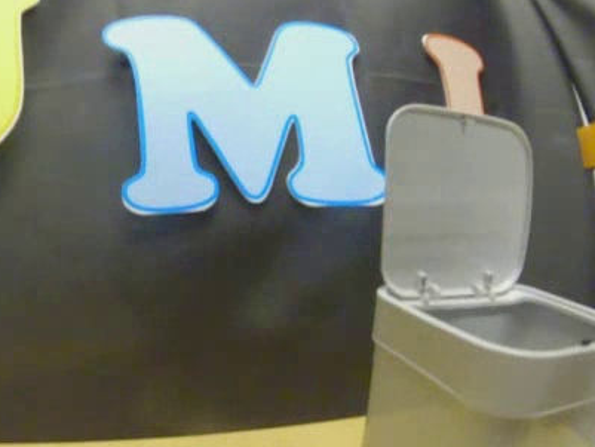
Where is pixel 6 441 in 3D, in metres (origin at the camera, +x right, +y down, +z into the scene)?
(-0.415, 0.366, 0.532)

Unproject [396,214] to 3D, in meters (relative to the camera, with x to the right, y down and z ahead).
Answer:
(0.100, -0.014, 0.470)

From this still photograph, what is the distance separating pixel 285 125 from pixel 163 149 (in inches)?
7.07

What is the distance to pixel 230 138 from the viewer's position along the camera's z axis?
64.7cm

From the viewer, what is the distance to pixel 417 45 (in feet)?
2.31

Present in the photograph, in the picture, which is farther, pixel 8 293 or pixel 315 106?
pixel 315 106

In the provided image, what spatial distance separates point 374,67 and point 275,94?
18.0cm

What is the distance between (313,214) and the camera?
712 millimetres

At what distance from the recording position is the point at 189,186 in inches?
24.51

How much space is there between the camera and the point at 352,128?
708 mm

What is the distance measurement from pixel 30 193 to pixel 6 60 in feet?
0.74

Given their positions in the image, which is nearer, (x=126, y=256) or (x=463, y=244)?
(x=463, y=244)

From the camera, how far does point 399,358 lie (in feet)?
1.31

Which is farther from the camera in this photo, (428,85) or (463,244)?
(428,85)

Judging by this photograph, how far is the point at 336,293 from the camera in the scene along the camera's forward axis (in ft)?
2.38

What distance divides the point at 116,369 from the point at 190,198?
292 millimetres

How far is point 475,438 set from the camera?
11.97 inches

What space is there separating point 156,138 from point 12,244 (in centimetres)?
25.5

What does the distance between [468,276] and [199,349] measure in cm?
38.9

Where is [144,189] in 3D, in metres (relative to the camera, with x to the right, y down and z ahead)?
(-0.196, -0.053, 0.601)

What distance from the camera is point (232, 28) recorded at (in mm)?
668
